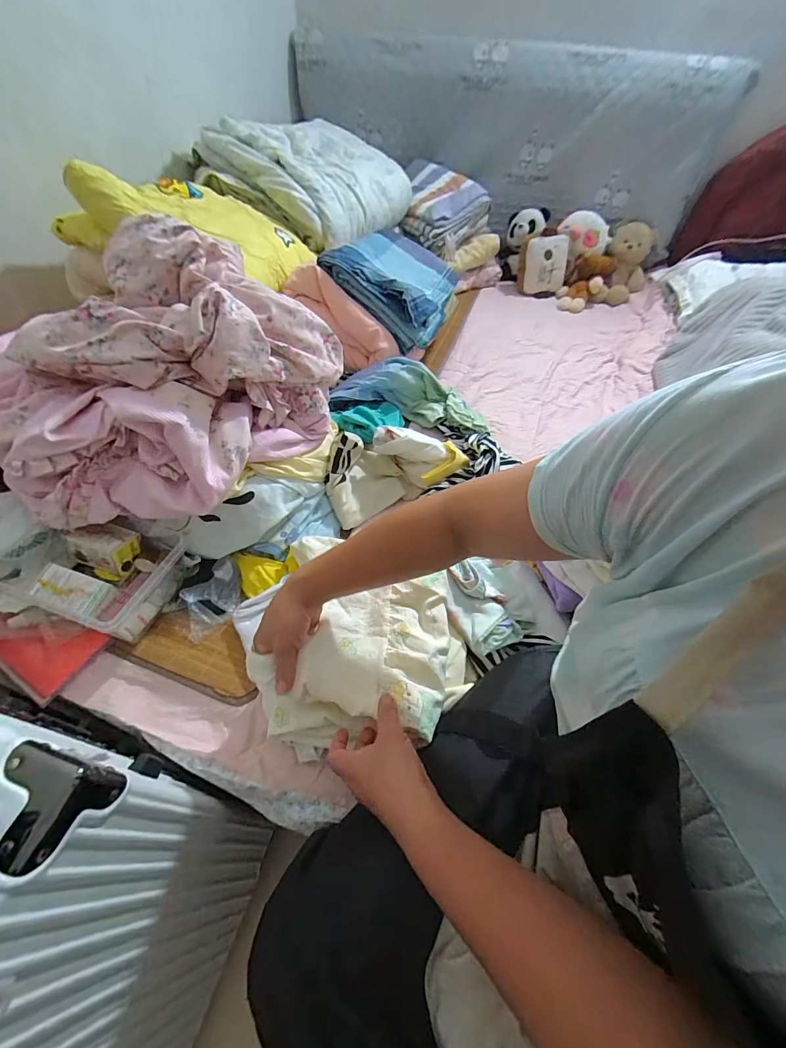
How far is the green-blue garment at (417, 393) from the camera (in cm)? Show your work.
Opposite edges: (330, 393), (486, 423)
Actual size ≈ 36.1 cm
Apparent size = √((486 - 330)² + (423 - 393)²) = 159 px
Focal length ≈ 370 px
Distance from the camera = focal length · actual size / apparent size = 370 · 36.1 / 159 = 84.0 cm
